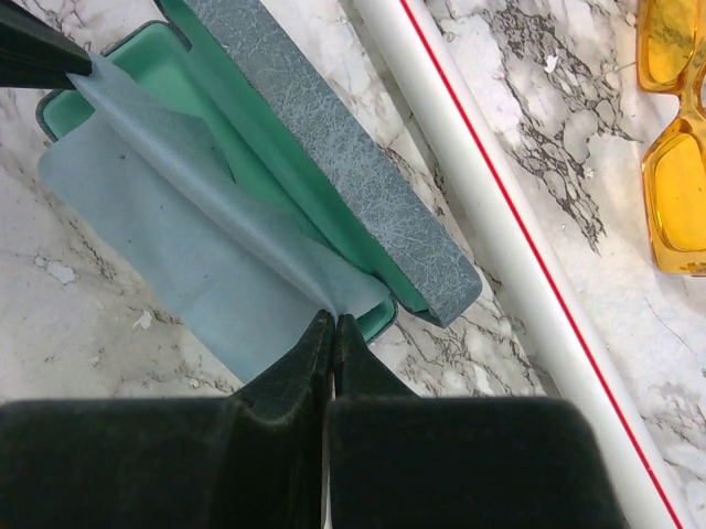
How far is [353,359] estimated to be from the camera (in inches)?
3.89

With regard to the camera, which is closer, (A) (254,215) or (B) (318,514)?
(B) (318,514)

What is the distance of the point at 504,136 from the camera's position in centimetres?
20.3

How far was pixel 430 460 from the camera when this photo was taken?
0.030 meters

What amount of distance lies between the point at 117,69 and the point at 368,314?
129 millimetres

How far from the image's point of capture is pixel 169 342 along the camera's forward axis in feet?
0.625

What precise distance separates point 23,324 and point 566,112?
0.266m

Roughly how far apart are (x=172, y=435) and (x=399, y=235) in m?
0.089

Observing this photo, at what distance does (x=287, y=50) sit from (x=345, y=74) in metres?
0.092

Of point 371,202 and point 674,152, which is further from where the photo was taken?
point 674,152

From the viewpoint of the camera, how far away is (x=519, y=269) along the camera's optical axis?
0.581ft

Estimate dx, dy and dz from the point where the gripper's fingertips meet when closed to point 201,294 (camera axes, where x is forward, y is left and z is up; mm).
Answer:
(17, 54, 9)

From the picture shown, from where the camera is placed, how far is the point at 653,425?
205mm

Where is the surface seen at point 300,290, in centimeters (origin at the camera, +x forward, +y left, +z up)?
(16.7, 2.2, -0.9)

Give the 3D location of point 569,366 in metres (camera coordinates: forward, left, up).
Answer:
(0.178, -0.088, -0.041)

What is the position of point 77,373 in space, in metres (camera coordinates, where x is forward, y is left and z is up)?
(0.188, 0.122, -0.046)

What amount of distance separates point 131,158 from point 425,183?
0.405 ft

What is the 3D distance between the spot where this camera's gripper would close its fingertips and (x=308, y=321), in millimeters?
22

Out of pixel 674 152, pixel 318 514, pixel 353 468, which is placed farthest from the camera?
pixel 674 152

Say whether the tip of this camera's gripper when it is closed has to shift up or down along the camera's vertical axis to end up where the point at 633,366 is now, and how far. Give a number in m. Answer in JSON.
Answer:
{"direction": "down", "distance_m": 0.028}

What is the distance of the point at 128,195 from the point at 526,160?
17.4cm

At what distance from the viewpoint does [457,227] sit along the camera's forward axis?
0.200 metres

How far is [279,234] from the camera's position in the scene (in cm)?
14.7

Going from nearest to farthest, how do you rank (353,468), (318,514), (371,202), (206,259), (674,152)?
(353,468), (318,514), (371,202), (206,259), (674,152)

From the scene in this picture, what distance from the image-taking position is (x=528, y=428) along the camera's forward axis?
0.103 feet

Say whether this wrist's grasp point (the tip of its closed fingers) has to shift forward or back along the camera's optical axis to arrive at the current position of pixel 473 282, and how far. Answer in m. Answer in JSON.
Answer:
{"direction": "back", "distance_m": 0.033}

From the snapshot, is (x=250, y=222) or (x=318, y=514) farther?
(x=250, y=222)
